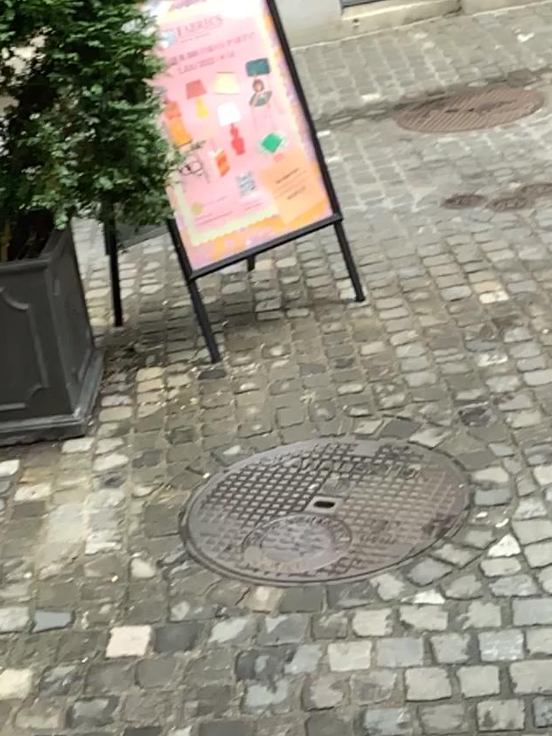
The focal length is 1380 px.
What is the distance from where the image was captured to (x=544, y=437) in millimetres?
3544

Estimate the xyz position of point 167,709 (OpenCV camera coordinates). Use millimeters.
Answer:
(-218, 683, 2760)

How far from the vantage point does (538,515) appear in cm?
321

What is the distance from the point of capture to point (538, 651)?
275 cm

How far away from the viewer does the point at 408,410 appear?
12.5 feet

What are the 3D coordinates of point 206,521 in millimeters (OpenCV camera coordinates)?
(-172, 377, 3403)

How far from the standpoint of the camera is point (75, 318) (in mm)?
4029

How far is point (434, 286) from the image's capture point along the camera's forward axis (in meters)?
4.61

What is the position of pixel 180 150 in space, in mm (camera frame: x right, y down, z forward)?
(-299, -679, 4299)

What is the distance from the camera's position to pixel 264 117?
14.5 feet

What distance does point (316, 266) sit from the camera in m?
4.89

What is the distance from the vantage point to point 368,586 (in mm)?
3048
